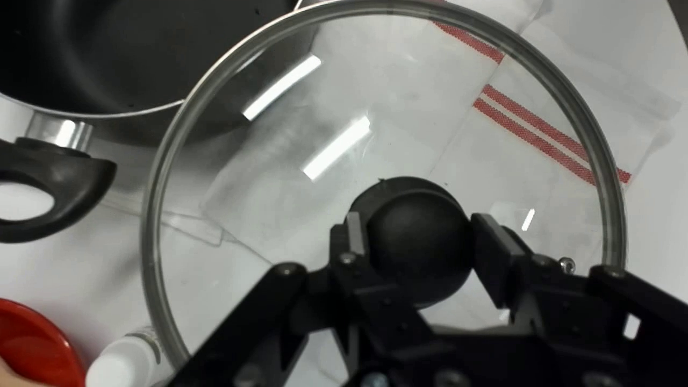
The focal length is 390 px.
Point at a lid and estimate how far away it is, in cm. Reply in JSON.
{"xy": [416, 94], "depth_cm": 34.2}
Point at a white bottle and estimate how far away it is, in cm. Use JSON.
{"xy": [130, 364], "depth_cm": 25.2}
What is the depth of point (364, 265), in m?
0.123
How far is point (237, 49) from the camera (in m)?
0.200
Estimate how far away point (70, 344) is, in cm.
29.6
